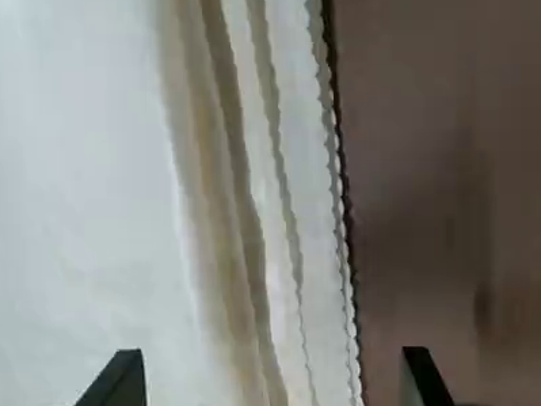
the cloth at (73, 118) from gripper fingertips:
5.2 in
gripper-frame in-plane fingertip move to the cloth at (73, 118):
3.4 in left, 2.8 in up
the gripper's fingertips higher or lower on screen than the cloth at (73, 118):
lower
